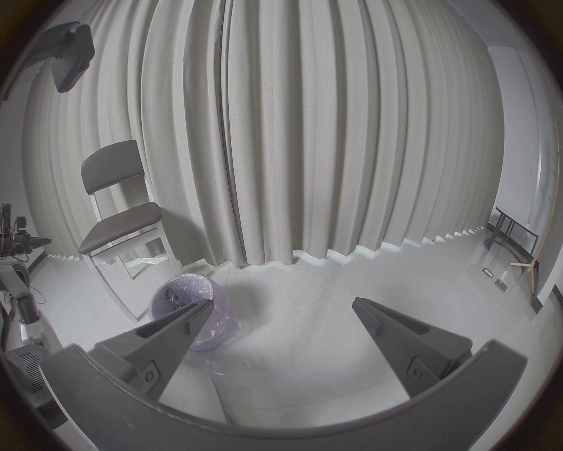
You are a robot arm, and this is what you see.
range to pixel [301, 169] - 27.3 inches
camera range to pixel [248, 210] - 27.2 inches
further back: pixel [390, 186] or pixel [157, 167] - pixel [390, 186]
